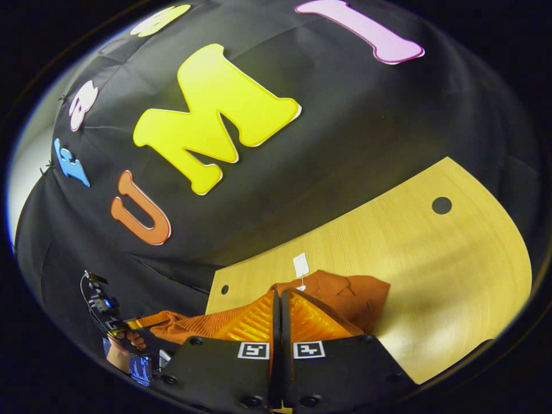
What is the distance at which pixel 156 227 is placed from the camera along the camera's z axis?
0.608 metres

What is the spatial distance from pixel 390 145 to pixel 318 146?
0.631 ft

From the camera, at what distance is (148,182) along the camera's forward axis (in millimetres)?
483

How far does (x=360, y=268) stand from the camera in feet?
1.356

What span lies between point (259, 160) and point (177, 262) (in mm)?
752

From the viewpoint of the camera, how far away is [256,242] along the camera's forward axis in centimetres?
66.4

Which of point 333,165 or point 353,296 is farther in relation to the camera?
point 333,165

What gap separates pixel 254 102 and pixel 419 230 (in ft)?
1.677

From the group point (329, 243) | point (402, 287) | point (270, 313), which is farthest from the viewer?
point (329, 243)

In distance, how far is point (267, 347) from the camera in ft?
0.194

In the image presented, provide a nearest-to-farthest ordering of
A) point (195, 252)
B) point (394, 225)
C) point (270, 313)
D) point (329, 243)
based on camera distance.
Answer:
point (270, 313) < point (394, 225) < point (329, 243) < point (195, 252)

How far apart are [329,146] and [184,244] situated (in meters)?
0.655

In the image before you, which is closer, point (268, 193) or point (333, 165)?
point (333, 165)

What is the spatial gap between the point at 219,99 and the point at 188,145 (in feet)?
0.499

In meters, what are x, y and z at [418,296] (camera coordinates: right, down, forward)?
(0.296, 0.210, 0.251)

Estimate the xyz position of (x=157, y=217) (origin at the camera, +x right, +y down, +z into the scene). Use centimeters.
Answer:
(-43.1, 3.8, 57.4)

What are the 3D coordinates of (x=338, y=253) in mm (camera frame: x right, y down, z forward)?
(179, 152, 494)

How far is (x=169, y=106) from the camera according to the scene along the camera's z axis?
328 millimetres

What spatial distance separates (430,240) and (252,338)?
0.446 metres

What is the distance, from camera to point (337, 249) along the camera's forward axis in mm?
507

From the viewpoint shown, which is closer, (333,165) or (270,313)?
(270,313)

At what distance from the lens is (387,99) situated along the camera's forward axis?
291 mm

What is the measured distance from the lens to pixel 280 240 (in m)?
0.656
